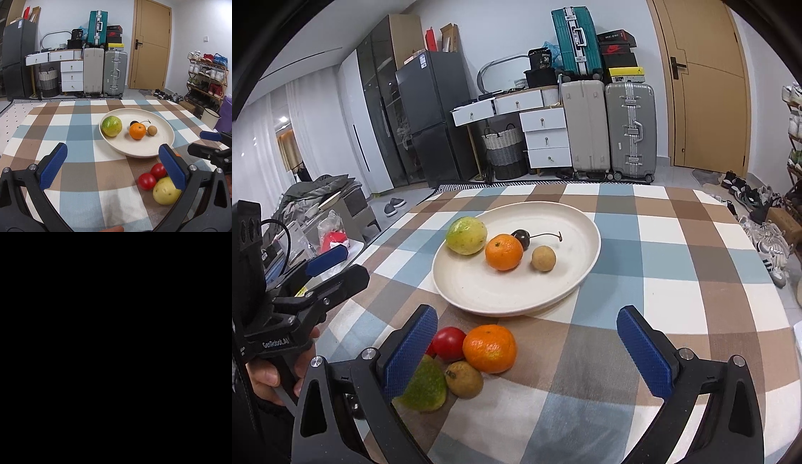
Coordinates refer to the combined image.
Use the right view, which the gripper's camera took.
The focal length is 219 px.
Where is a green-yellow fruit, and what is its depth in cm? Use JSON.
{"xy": [466, 235], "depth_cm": 25.6}
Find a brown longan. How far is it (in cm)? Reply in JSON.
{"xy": [542, 258], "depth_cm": 22.5}
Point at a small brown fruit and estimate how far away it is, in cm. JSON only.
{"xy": [465, 379], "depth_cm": 13.0}
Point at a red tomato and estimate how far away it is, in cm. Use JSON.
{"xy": [448, 343], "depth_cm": 15.5}
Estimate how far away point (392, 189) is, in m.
2.796
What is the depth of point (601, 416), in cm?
11.1
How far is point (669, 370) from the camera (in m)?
0.055
